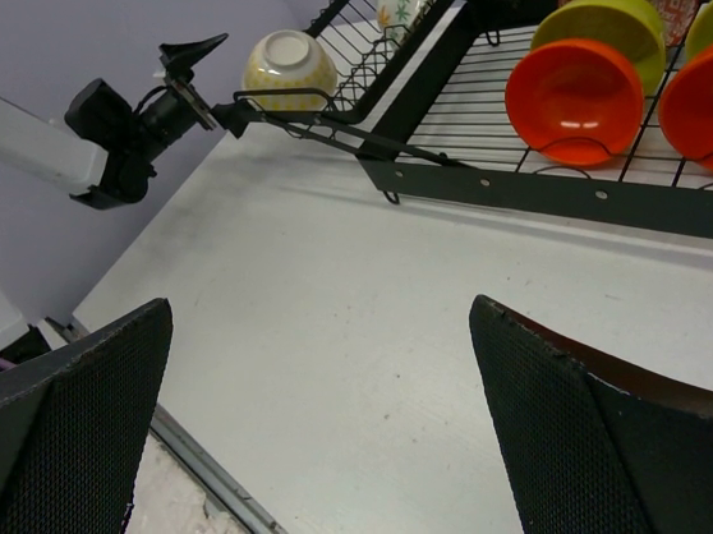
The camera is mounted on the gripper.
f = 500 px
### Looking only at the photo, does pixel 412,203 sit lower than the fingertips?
no

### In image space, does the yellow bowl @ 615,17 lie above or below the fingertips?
above

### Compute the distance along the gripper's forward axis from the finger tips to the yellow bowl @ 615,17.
approx. 12.2 in

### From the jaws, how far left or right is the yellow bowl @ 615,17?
9.2 in to the right

